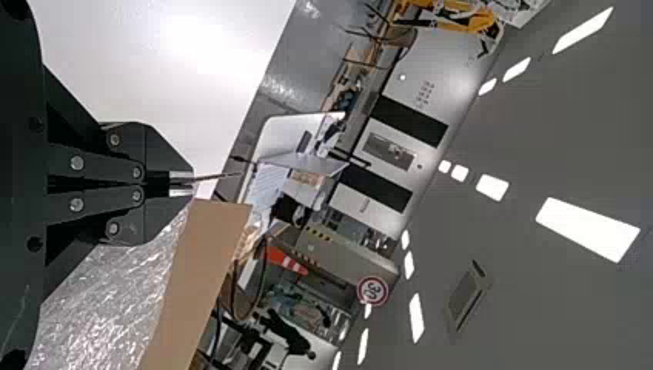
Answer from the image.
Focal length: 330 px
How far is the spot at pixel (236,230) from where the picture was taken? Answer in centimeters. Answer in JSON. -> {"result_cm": 43.0}
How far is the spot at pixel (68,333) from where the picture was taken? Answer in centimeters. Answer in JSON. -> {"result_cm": 24.2}
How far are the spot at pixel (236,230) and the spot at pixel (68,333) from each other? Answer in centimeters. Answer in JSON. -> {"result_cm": 20.7}
